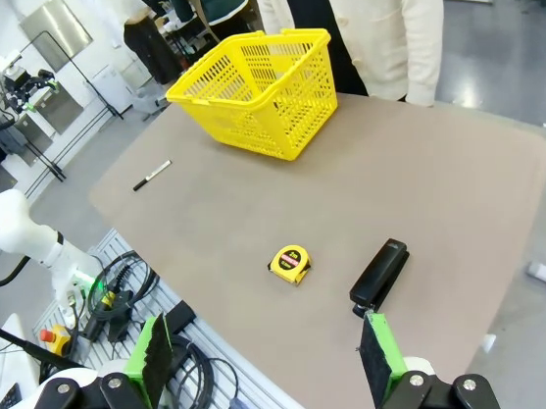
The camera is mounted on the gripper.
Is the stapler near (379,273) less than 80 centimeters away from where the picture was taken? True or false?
true
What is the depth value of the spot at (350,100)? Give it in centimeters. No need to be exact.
about 80 centimeters
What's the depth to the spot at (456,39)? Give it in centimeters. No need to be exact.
about 228 centimeters
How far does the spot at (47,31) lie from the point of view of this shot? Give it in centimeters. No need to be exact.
about 326 centimeters
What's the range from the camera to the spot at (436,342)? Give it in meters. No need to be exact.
about 0.41 meters
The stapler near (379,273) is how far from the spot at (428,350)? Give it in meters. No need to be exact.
about 0.13 meters
